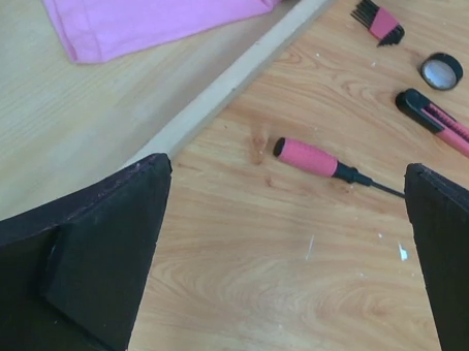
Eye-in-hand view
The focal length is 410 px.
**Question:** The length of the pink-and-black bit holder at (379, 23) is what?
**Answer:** approximately 6.2 centimetres

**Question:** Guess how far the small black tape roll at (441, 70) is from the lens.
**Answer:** approximately 42.7 centimetres

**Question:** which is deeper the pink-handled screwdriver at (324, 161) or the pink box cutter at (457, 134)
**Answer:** the pink box cutter

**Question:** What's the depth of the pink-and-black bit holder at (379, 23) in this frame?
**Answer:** approximately 44.1 centimetres

